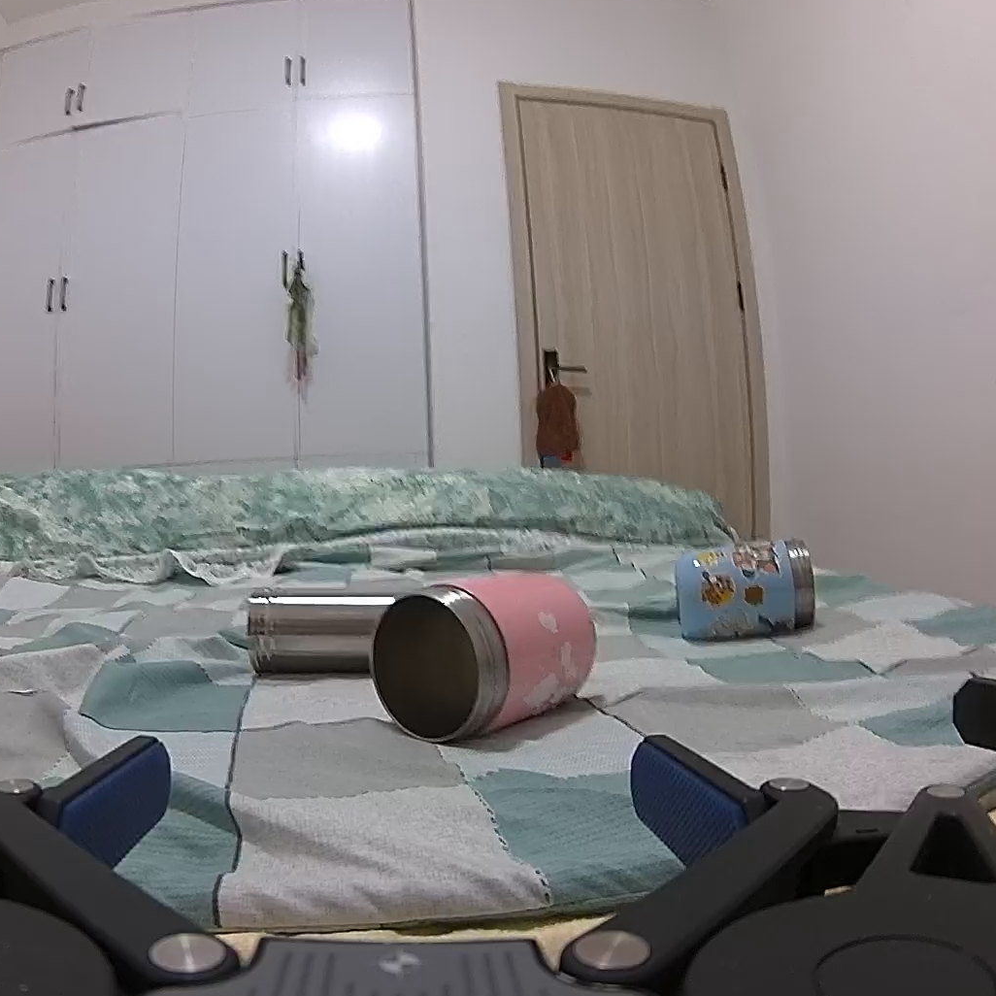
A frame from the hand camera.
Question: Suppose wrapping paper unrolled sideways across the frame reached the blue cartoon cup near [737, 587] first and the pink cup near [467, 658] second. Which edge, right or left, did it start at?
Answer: right

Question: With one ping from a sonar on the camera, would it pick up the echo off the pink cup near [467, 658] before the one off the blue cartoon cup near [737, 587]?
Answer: yes

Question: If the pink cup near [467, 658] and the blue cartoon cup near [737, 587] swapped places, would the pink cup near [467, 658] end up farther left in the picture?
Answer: no

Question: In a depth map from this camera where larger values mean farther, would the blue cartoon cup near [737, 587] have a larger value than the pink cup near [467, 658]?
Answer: yes

